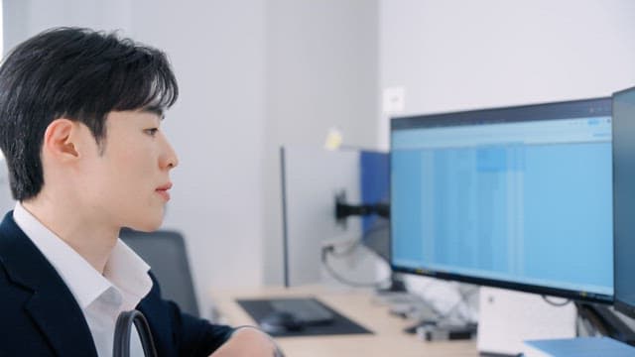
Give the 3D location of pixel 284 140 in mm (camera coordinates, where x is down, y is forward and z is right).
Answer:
(-156, 2861, -136)

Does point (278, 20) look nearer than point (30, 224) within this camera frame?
No

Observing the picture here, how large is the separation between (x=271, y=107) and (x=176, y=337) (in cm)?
170

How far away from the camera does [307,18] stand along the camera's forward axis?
291cm

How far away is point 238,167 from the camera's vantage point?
2.60m

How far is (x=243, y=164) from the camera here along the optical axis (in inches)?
103

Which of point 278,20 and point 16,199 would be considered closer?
point 16,199

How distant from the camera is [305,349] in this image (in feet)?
5.05

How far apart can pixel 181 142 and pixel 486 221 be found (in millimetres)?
1352

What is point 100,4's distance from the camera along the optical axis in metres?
2.43

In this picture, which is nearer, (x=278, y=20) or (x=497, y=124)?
(x=497, y=124)

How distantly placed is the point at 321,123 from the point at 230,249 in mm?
679

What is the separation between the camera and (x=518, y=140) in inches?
56.0

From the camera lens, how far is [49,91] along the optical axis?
92cm

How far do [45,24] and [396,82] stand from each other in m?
1.24

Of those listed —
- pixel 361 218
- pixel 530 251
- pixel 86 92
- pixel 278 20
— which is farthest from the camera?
pixel 278 20

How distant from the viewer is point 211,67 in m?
2.56

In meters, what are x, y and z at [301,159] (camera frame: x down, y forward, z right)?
(-0.06, 2.16, -0.05)

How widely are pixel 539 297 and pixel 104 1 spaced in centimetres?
177

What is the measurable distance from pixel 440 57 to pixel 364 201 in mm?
526

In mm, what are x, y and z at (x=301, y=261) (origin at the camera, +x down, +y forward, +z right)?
(258, 2174, -51)

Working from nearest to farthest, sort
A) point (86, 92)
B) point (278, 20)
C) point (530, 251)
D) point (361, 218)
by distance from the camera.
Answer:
point (86, 92) < point (530, 251) < point (361, 218) < point (278, 20)

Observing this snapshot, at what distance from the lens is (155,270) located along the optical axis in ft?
6.86
